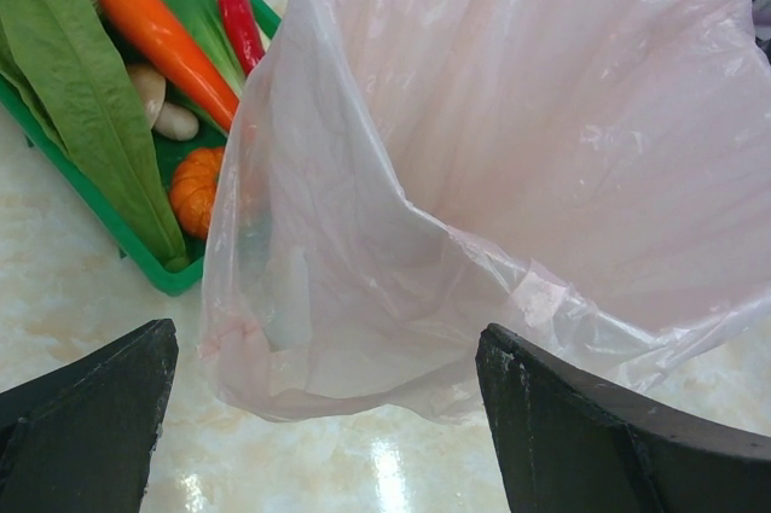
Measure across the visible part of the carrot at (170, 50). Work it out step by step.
Physical size ≈ 3.6 cm
Endpoints: (154, 66), (188, 33)
Size in pixels = √((188 - 154)² + (66 - 33)²) = 47 px
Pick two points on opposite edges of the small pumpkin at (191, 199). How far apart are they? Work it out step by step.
Physical size ≈ 6.7 cm
Endpoints: (185, 231), (201, 148)
Size in pixels = √((201 - 185)² + (231 - 148)²) = 85 px
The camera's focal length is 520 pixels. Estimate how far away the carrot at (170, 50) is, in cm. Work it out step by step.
Depth = focal length × physical size / size in pixels = 520 × 3.6 / 47 = 39.8 cm
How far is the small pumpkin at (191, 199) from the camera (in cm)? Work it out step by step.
Depth = focal length × physical size / size in pixels = 520 × 6.7 / 85 = 41.0 cm
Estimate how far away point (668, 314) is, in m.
0.178
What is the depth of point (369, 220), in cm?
16.7
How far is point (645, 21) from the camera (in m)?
0.258
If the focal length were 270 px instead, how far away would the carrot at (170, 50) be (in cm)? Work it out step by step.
Depth = focal length × physical size / size in pixels = 270 × 3.6 / 47 = 20.7 cm
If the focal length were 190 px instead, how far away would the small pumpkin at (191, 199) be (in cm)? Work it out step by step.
Depth = focal length × physical size / size in pixels = 190 × 6.7 / 85 = 15.0 cm
